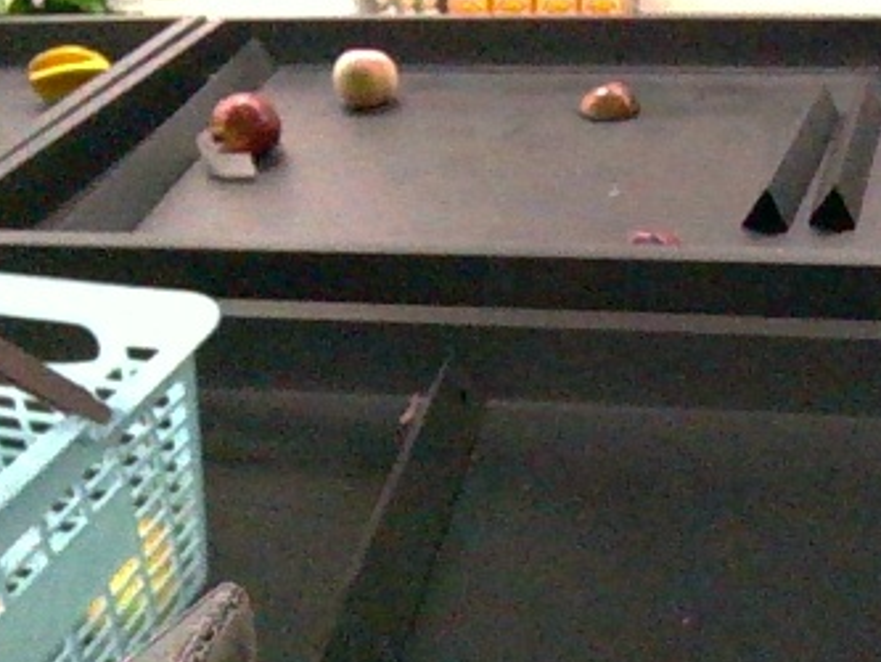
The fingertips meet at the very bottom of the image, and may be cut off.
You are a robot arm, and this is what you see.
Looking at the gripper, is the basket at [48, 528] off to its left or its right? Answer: Left
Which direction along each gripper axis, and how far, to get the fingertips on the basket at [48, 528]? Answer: 24.5 cm to the left / 20.6 cm down / 28.4 cm forward
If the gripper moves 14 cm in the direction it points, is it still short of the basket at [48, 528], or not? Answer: Yes
